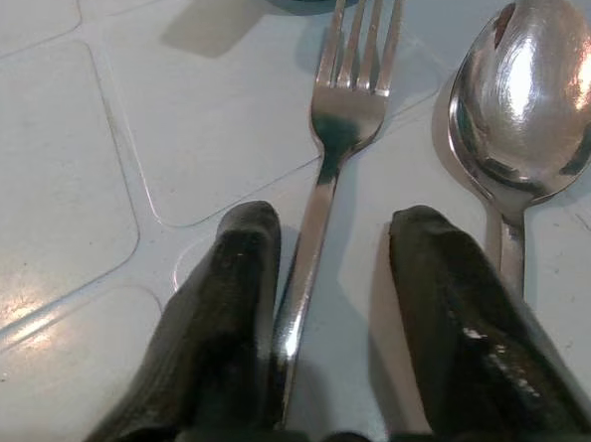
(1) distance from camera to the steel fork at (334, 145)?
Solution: 12.1 centimetres.
